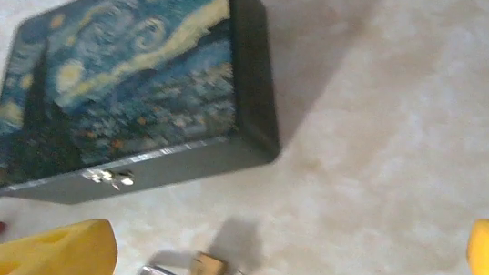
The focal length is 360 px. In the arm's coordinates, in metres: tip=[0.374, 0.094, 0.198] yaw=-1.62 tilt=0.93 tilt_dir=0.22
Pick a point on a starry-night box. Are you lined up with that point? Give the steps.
Starry-night box: at (138, 86)
Where the gripper would land if lowered vertically: (381, 256)
Error right in the picture: about -0.157 m
Error up in the picture: about 0.119 m
Picture right, in the arm's axes = (cos(yaw), sin(yaw)) = (cos(-1.62), sin(-1.62)) = (-0.049, -0.999)
Picture up, in the arm's axes = (-sin(yaw), cos(yaw)) = (0.999, -0.049)
Move = error right * picture right + error up * picture up = -0.157 * (-0.049, -0.999) + 0.119 * (0.999, -0.049) = (0.127, 0.151) m
Target = tip + move = (0.374, 0.094) + (0.127, 0.151) = (0.501, 0.245) m
Length of the move = sqrt(0.127^2 + 0.151^2) = 0.197 m
Lined up (within 0.02 m)? 0.197 >= 0.02, so no
